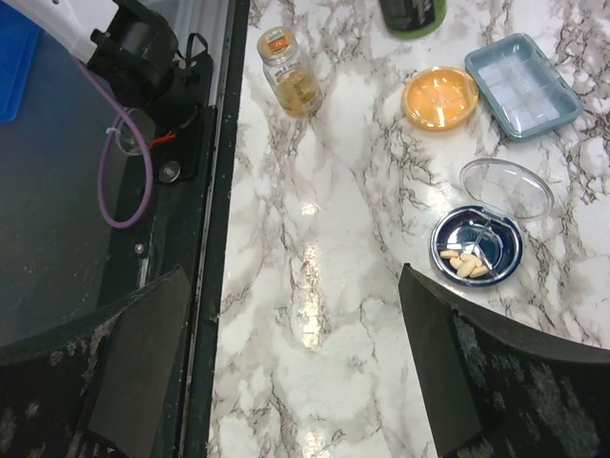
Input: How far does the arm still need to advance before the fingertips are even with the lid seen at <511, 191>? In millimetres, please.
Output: 169 mm.
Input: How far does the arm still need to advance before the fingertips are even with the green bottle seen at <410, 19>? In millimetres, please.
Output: 406 mm.
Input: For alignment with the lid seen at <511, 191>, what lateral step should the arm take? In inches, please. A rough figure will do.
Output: Right by 8 in.
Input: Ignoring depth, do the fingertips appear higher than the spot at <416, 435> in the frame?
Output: Yes.
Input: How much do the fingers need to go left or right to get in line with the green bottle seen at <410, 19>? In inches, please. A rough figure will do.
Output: Right by 5 in.
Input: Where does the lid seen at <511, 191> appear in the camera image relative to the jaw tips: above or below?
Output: Above.
